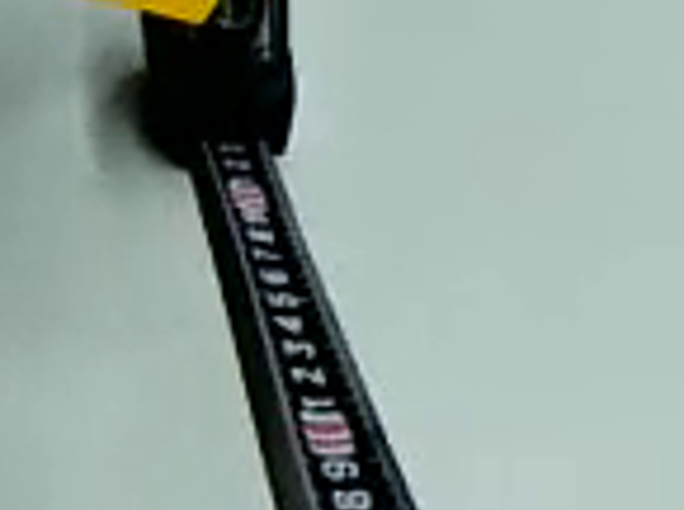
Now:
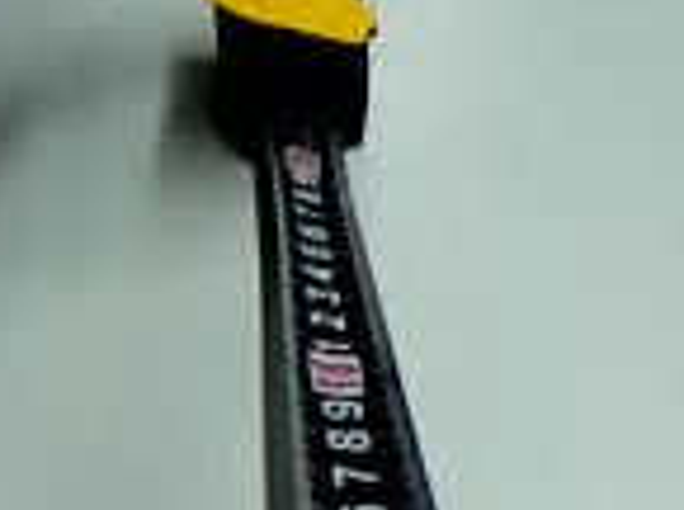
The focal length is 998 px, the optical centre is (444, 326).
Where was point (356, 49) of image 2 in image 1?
[282, 65]
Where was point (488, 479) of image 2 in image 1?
[444, 461]
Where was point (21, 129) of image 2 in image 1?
out of view
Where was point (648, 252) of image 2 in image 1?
[556, 253]
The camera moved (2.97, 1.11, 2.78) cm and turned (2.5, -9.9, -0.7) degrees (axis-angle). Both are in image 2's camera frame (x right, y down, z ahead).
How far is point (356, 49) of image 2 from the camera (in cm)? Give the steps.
Match in image 1: (282, 65)
Lens distortion: too large to triangulate
Depth ≈ 28.0 cm
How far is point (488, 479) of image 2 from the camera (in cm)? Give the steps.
Match in image 1: (444, 461)
Lens distortion: small
With the camera's turn undone = (444, 461) rotated by (-2.5, 9.9, 0.7) degrees = (617, 509)
Disparity in x = 617 − 488 = 129 px
Pixels from centre = 617 − 444 = 173 px
Depth = (focal length × move right − pixels from centre × move ahead) ÷ disparity = (998 × 2.97 − 173 × 2.78) ÷ 129 = (2964.06 − 480.94) ÷ 129 = 2483.12 ÷ 129 = 19.2 cm
